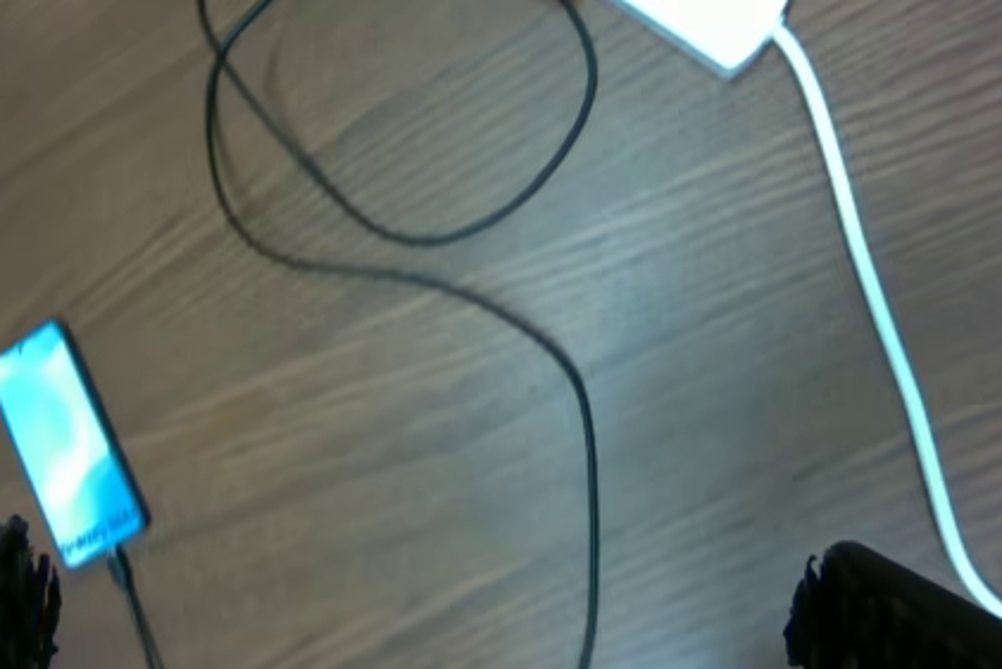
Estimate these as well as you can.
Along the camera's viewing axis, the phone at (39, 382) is 53.5cm out.
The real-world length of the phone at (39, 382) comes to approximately 16.0cm.
